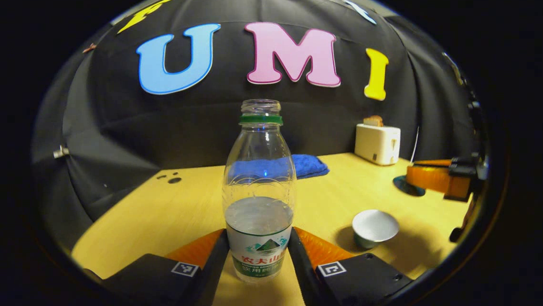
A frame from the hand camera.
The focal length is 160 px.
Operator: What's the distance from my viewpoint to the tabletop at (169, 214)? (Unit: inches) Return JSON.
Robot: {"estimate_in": 11.3}
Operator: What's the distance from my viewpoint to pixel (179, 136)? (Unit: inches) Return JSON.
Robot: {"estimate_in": 19.0}
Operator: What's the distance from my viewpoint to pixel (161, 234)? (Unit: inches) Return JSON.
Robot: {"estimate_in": 8.6}
